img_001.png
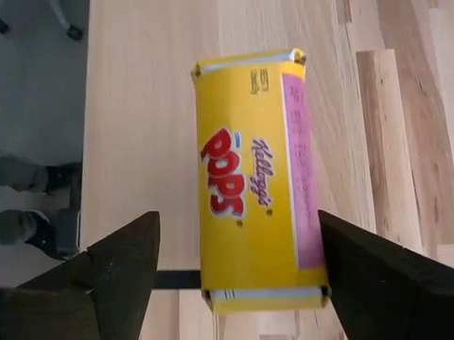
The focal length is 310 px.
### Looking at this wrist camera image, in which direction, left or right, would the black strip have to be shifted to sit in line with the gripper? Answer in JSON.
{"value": "right"}

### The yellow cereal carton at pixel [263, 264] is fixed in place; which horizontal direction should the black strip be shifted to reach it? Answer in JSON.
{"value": "right"}

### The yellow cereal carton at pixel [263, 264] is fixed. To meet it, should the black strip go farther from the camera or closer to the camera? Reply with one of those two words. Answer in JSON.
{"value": "closer"}

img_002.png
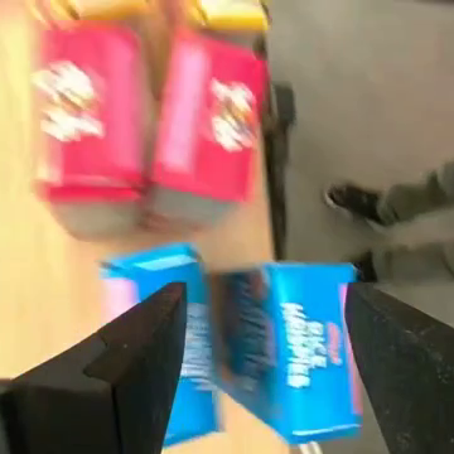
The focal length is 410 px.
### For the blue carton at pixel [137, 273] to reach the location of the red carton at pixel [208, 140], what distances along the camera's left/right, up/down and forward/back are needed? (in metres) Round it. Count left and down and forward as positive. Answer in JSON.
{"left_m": -0.02, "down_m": -0.06, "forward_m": 0.03}

